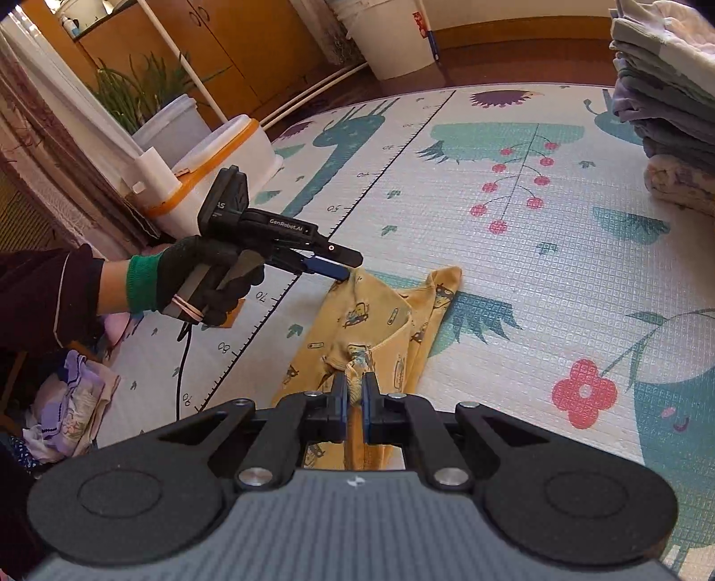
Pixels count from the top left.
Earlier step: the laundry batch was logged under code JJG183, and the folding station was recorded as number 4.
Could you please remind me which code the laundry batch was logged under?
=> Batch code JJG183
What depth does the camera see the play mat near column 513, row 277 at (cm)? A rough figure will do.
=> Maybe 33 cm.
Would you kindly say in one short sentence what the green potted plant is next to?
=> The potted plant is next to a white container with an orange rim.
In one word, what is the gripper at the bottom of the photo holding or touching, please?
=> Fabric
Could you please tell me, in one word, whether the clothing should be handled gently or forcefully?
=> Gently
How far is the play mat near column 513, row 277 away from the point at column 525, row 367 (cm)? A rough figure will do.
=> It comes to 11 cm.
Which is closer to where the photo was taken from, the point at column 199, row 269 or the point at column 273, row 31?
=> That would be the point at column 199, row 269.
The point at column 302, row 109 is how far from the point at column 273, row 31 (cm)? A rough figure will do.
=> That's roughly 59 cm.
